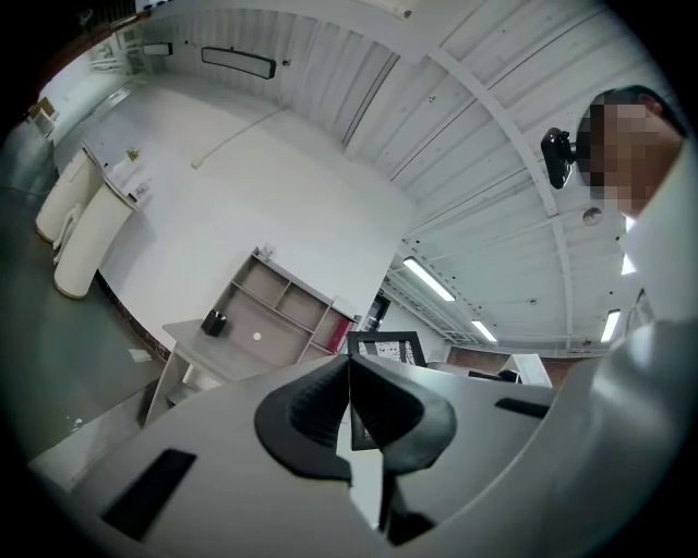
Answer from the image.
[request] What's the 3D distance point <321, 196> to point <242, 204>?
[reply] As the crow flies, point <321, 196> to point <242, 204> is 0.62 metres.
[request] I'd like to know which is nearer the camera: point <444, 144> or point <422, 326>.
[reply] Of point <444, 144> and point <422, 326>, nearest the camera position is point <444, 144>.
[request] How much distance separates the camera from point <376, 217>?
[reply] Along the camera's viewing axis, point <376, 217> is 1.49 metres out.
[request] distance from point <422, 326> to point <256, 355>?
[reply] Point <256, 355> lies at a distance from point <422, 326> of about 4.76 metres.
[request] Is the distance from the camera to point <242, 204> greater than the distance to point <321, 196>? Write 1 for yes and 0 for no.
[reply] 0
